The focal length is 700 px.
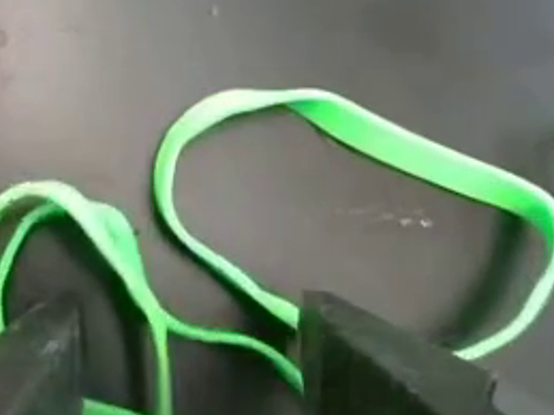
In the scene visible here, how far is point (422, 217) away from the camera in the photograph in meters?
0.129

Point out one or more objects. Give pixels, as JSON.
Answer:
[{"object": "green rubber band", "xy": [137, 364]}]

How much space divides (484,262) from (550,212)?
0.013 m

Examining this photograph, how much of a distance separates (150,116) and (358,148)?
3.6cm

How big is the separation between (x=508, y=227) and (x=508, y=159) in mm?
12

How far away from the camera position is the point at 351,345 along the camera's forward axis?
0.089m

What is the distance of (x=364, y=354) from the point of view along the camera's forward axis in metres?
0.086

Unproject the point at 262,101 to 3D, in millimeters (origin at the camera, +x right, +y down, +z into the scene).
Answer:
(-3, -17, 116)

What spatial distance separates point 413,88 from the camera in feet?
0.429

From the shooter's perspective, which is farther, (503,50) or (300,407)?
(503,50)

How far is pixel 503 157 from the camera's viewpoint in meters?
0.136

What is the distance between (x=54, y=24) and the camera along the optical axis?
10.7 cm

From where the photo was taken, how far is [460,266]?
131 millimetres

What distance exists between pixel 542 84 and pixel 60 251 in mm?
93

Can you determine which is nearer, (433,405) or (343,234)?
(433,405)

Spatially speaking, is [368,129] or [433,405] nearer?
[433,405]

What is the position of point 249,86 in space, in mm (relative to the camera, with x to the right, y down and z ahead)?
(-5, -20, 119)

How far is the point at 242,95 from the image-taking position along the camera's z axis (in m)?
0.115
